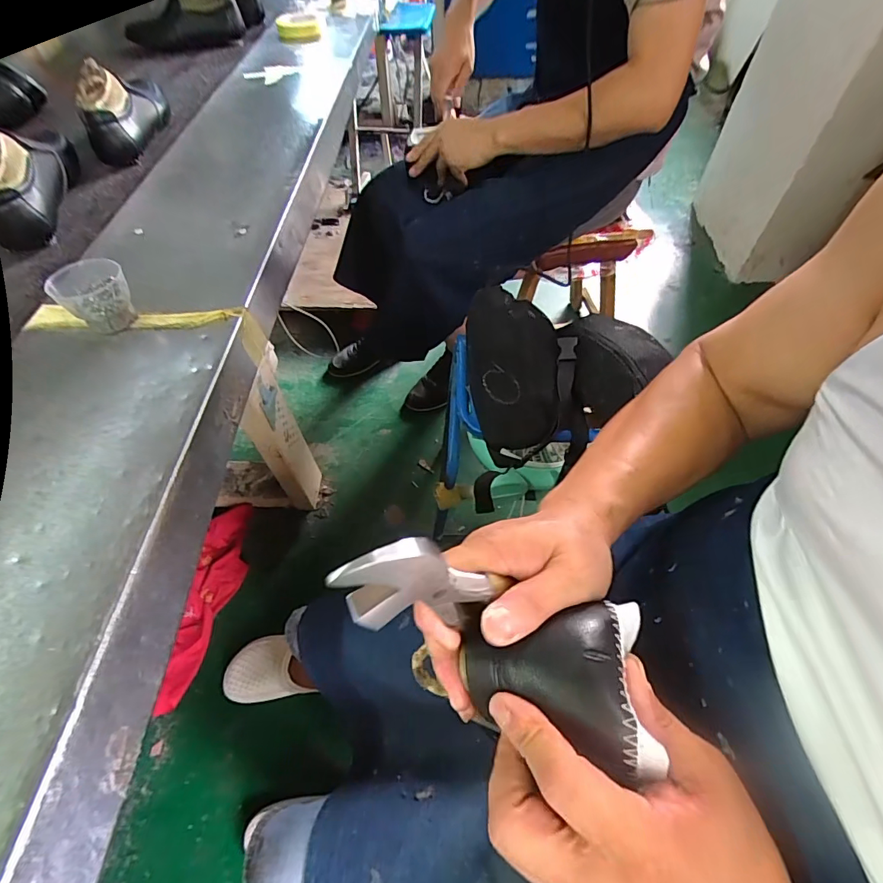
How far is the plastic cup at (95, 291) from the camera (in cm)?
44.6
